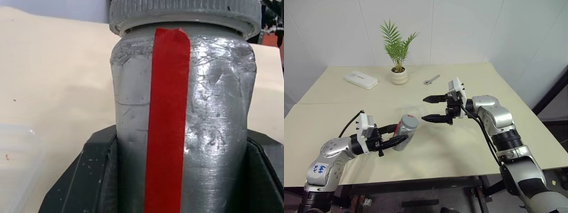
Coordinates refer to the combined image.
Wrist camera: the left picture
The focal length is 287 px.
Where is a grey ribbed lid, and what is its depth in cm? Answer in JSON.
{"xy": [185, 6], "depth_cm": 7.3}
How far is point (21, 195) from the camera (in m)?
0.24
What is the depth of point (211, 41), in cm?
7.5
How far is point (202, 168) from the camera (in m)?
0.07
